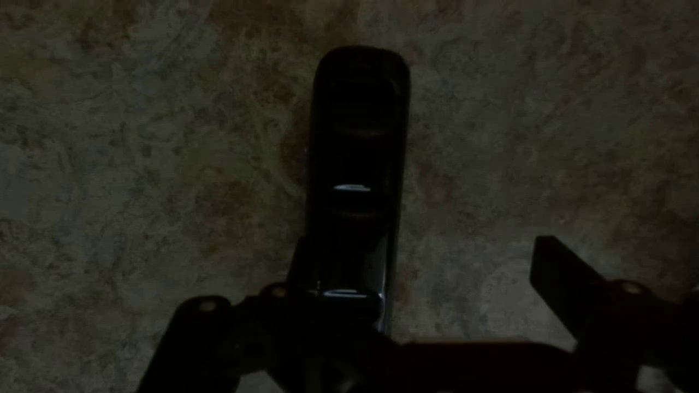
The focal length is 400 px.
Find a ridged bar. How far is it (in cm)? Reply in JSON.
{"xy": [357, 164], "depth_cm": 16.8}
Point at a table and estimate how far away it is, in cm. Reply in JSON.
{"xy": [137, 191], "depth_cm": 20.0}
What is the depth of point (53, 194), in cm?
19.8
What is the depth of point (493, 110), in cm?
20.1
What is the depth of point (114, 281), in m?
0.205
